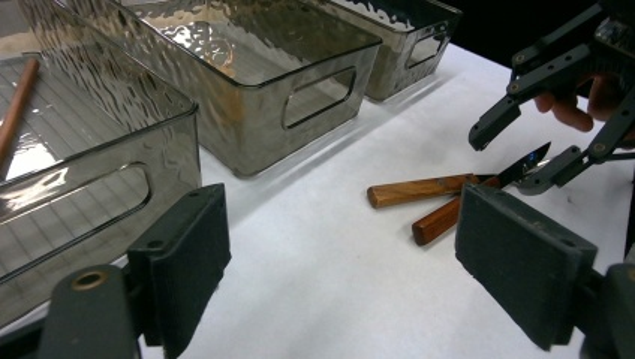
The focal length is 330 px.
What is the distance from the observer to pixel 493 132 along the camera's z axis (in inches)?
9.30

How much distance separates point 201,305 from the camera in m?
0.079

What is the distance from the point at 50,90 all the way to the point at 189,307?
295 millimetres

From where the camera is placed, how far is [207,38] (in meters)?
0.391

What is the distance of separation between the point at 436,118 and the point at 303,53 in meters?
0.158

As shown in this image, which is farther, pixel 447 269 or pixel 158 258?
pixel 447 269

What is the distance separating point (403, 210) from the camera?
0.245 metres

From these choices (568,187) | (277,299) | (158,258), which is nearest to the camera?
(158,258)

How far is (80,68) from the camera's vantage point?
25.5cm

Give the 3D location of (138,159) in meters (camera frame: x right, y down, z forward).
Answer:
(-0.083, -0.010, 0.150)

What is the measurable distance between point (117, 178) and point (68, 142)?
56 mm

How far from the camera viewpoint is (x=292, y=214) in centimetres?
22.4

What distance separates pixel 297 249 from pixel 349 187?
7.1cm

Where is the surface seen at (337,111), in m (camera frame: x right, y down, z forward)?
(0.018, -0.060, 0.283)

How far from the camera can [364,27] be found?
31.5 centimetres

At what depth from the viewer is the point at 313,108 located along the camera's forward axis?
0.315m

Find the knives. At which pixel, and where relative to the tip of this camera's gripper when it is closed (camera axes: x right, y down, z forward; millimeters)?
(418, 192), offset (67, 2, 132)

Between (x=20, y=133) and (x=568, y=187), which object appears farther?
(x=568, y=187)
